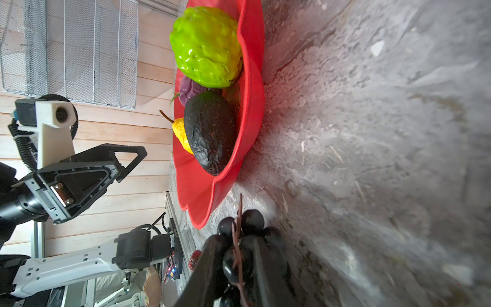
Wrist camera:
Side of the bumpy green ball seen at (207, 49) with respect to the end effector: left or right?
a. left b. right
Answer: a. left
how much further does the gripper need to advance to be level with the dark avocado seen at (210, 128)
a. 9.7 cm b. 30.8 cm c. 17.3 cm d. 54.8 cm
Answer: a. 9.7 cm
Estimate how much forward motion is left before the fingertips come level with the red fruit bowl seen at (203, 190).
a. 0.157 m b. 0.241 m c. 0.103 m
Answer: c. 0.103 m
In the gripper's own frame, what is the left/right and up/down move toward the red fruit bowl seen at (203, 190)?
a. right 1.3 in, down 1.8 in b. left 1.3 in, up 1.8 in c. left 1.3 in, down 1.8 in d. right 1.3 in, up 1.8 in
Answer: c. left 1.3 in, down 1.8 in
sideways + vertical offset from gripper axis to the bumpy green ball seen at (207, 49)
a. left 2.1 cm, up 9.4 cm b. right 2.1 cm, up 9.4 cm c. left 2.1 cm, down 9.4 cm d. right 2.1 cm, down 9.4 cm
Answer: a. left 2.1 cm, up 9.4 cm
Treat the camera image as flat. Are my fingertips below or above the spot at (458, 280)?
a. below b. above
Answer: b. above
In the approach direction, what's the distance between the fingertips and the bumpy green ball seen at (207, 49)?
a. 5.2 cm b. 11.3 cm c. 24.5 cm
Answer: b. 11.3 cm
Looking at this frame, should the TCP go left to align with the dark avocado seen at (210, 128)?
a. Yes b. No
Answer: a. Yes
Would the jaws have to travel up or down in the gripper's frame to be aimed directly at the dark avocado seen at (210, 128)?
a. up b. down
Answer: a. up
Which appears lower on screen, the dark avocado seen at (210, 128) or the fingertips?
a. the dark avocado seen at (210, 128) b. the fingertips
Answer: b. the fingertips
